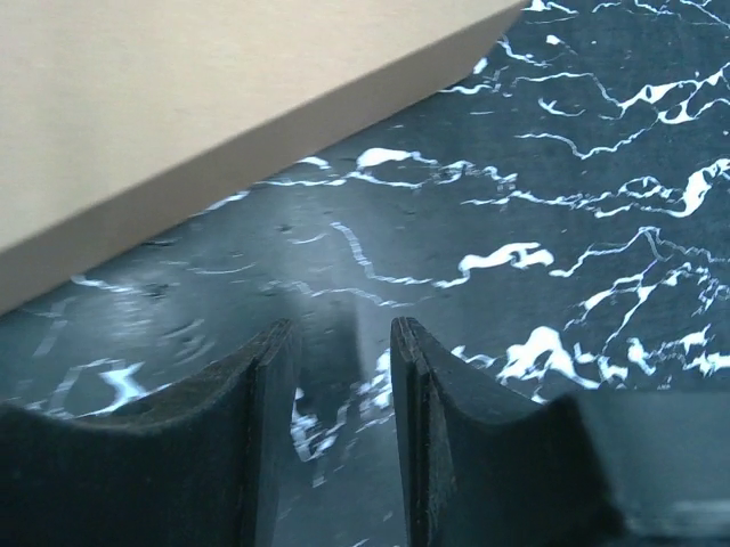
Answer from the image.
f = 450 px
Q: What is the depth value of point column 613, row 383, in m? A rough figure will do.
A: Somewhere near 0.25 m.
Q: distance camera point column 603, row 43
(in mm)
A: Close to 254 mm.
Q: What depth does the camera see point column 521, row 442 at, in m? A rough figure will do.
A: Around 0.05 m.
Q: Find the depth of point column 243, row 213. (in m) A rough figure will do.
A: Looks like 0.21 m.
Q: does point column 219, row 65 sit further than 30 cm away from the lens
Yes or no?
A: No.
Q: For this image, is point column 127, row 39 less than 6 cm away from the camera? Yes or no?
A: No.
